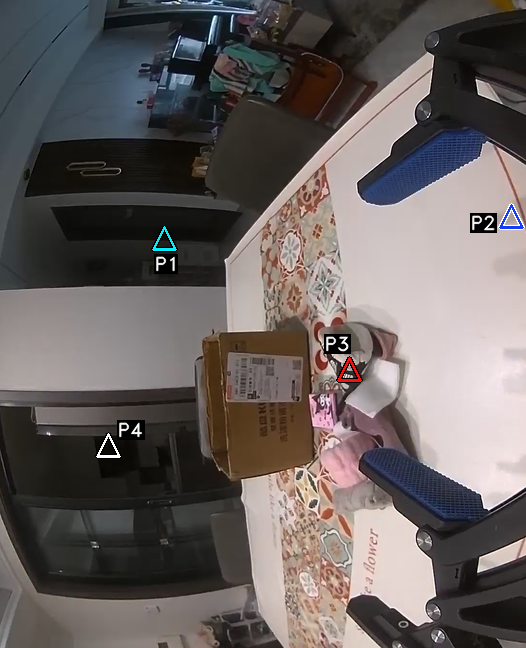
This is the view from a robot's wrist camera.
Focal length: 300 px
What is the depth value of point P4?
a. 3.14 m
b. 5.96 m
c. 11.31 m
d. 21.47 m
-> a
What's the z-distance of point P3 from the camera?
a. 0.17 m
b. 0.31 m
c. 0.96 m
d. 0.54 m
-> b
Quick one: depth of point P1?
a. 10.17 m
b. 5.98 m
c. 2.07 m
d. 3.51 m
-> d
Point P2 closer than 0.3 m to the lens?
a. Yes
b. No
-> a
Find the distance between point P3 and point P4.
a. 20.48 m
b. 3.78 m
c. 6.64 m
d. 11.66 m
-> b
